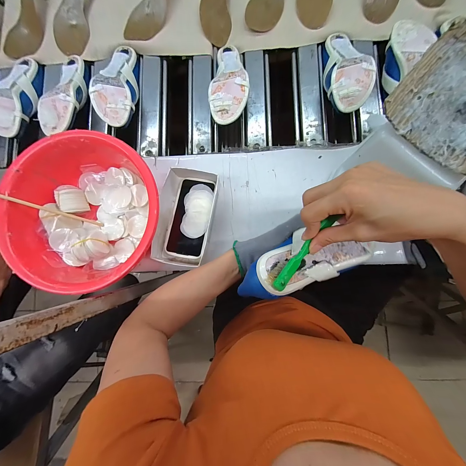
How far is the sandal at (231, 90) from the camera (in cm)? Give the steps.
Opposite edges: (236, 48), (217, 124)
Real size ≈ 17.9 cm
Size in the image = √((236 − 217)² + (124 − 48)²) = 78 px
Focal length ≈ 210 px
Depth = focal length × real size / size in the image = 210 × 17.9 / 78 = 48.2 cm
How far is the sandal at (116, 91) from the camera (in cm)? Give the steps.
Opposite edges: (117, 47), (121, 127)
Real size ≈ 19.1 cm
Size in the image = √((121 − 117)² + (127 − 47)²) = 80 px
Depth = focal length × real size / size in the image = 210 × 19.1 / 80 = 50.1 cm
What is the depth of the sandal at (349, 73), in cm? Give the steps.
Opposite edges: (343, 33), (343, 113)
Real size ≈ 17.9 cm
Size in the image = 113 − 33 = 80 px
Depth = focal length × real size / size in the image = 210 × 17.9 / 80 = 47.0 cm
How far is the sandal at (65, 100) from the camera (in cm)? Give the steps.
Opposite edges: (84, 63), (41, 130)
Real size ≈ 19.2 cm
Size in the image = √((84 − 41)² + (130 − 63)²) = 80 px
Depth = focal length × real size / size in the image = 210 × 19.2 / 80 = 50.4 cm
